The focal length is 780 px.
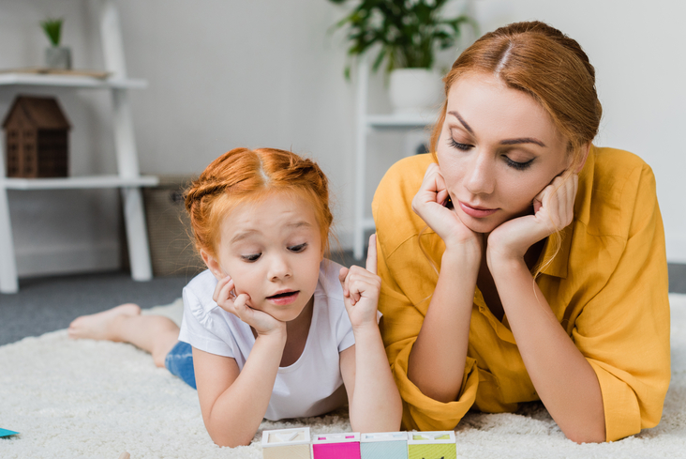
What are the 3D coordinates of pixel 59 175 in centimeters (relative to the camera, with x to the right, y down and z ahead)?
(-92, -18, 251)

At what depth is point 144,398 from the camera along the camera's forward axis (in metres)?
1.25

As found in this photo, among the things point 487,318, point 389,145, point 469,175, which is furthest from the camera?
point 389,145

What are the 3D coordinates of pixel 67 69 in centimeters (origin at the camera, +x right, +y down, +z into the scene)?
(-89, -51, 249)

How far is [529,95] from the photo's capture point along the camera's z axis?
860 millimetres

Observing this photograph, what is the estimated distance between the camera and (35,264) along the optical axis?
275 centimetres

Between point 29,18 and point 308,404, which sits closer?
point 308,404

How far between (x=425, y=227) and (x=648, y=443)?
387 millimetres

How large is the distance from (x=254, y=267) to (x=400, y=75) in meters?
2.45

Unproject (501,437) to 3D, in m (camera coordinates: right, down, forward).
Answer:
(0.21, 0.27, 1.03)

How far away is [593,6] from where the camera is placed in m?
3.23

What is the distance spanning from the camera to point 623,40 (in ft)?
10.4

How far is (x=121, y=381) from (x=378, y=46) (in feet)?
8.45

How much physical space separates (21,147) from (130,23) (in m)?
0.72

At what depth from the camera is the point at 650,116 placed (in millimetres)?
3157

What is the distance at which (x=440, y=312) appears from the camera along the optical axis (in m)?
0.95

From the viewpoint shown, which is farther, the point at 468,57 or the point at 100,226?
the point at 100,226

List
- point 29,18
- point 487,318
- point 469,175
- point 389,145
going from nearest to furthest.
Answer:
point 469,175 < point 487,318 < point 29,18 < point 389,145

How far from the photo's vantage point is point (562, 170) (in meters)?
0.92

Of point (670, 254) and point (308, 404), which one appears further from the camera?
point (670, 254)

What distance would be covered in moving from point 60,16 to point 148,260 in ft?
3.03

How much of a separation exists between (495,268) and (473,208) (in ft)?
0.25

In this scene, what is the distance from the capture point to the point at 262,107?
131 inches
